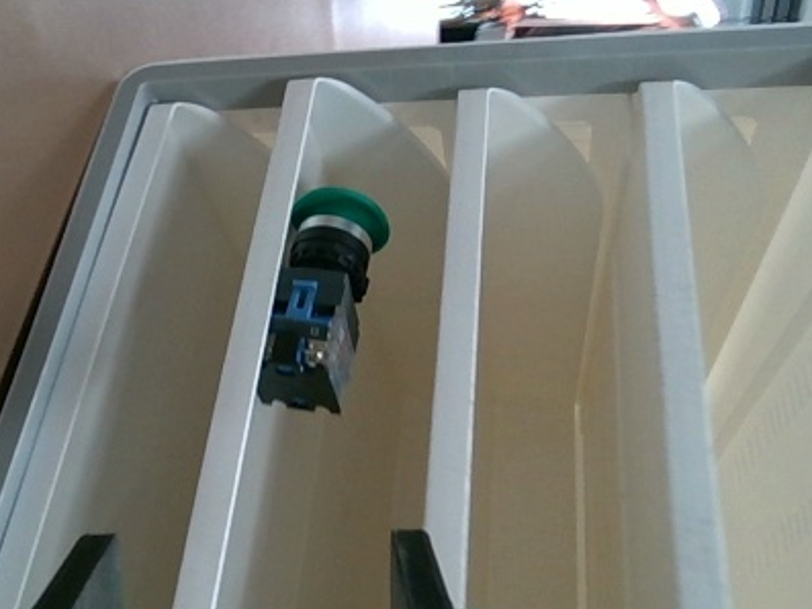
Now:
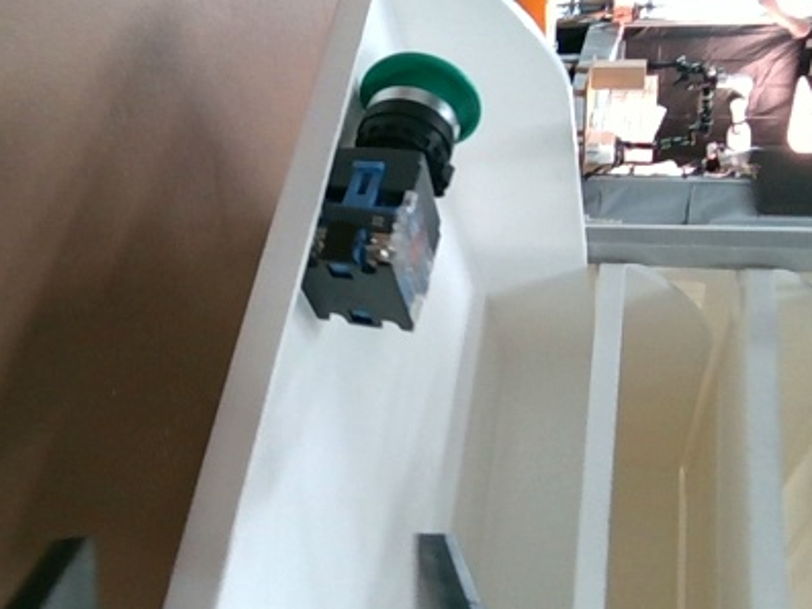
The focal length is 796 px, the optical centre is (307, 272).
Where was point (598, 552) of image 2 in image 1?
[456, 451]
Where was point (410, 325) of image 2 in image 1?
moved
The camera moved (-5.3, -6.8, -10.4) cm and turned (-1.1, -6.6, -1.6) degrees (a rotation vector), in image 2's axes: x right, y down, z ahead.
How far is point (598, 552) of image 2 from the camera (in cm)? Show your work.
Match in image 1: (456, 451)
Lens distortion: small
With the camera's turn undone = (456, 451) rotated by (1.1, 6.6, 1.6) degrees = (548, 445)
Parallax in y = 445 − 552 = -107 px
Pixels from centre = 445 − 272 = 173 px
Depth = (focal length × move down − pixels from centre × move ahead) ÷ parallax = (796 × (-6.8) − 173 × (-10.4)) ÷ (-107) = (-5412.8 − (-1799.2)) ÷ (-107) = -3613.6 ÷ (-107) = 33.8 cm
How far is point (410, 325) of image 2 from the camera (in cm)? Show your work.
Match in image 1: it moved, so can't triangulate
Depth ≈ 22.8 cm
